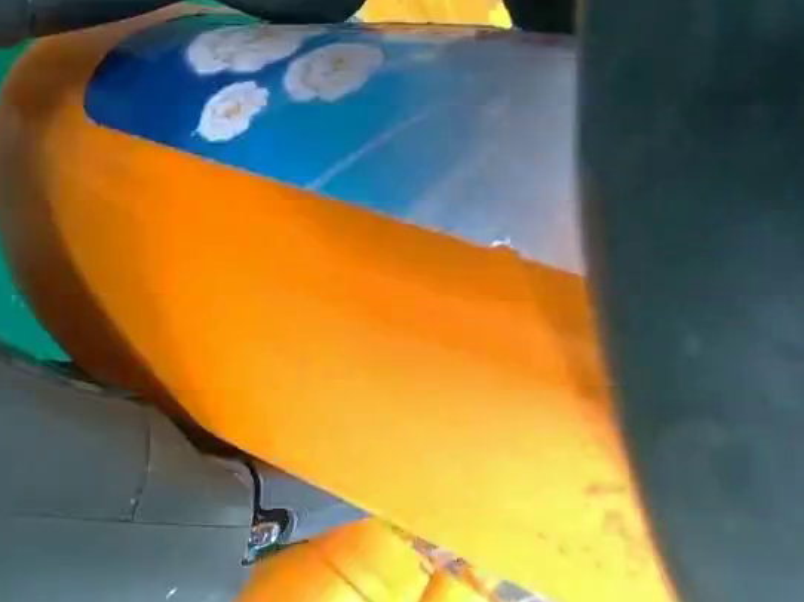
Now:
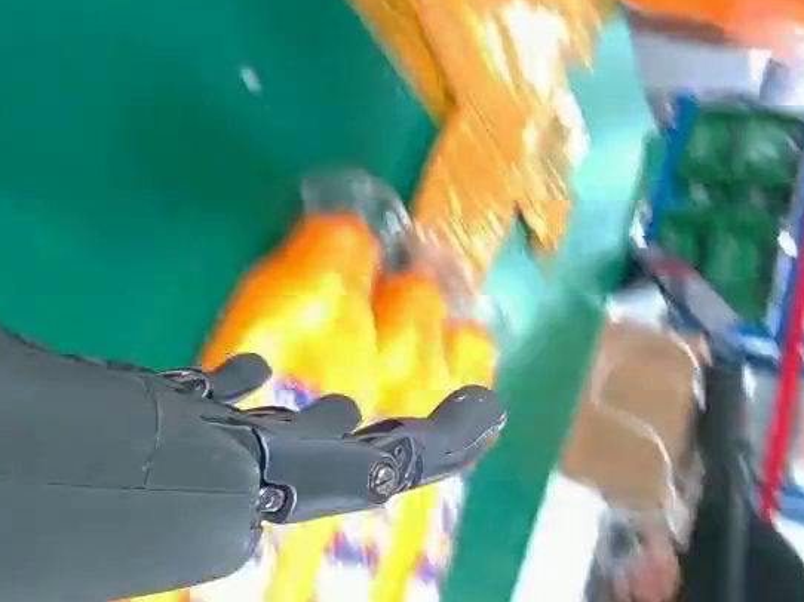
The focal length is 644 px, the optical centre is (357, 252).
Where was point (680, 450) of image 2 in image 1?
out of view
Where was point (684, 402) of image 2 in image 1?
out of view
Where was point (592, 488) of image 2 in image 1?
out of view
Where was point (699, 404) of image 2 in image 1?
out of view
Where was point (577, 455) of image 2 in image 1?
out of view
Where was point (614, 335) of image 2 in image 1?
out of view
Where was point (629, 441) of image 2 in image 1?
out of view
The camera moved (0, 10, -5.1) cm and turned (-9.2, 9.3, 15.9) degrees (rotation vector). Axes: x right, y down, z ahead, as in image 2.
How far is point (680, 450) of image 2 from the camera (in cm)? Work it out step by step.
Match in image 1: out of view, so can't triangulate
Depth by eye ≈ 73.4 cm
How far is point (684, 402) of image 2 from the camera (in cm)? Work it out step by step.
Match in image 1: out of view, so can't triangulate
Depth by eye ≈ 73.9 cm
